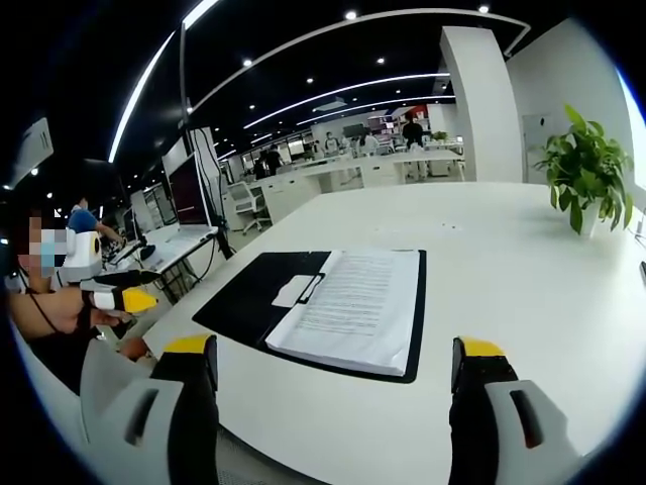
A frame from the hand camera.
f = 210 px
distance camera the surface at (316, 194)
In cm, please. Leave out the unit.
300.0
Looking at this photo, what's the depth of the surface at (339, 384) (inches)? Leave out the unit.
9.1
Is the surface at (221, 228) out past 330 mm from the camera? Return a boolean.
true
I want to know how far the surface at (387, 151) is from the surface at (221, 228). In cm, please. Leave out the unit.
399.6
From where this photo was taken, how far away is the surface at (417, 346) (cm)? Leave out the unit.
25.3
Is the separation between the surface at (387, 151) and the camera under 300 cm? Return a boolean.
false
